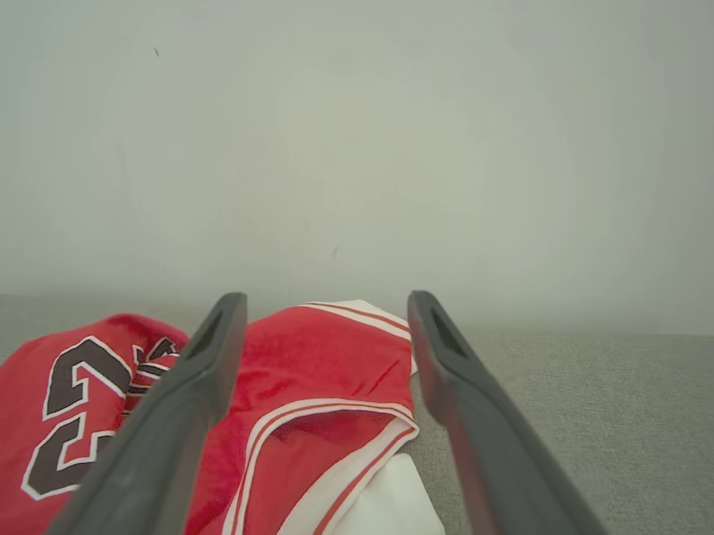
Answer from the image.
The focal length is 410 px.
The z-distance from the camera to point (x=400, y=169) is 44 cm.
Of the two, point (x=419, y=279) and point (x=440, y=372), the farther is point (x=419, y=279).
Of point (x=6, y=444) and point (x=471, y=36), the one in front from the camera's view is point (x=6, y=444).
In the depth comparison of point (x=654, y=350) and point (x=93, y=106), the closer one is point (x=654, y=350).
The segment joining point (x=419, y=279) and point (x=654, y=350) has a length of 24 cm.
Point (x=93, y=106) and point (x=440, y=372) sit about 52 cm from each other.
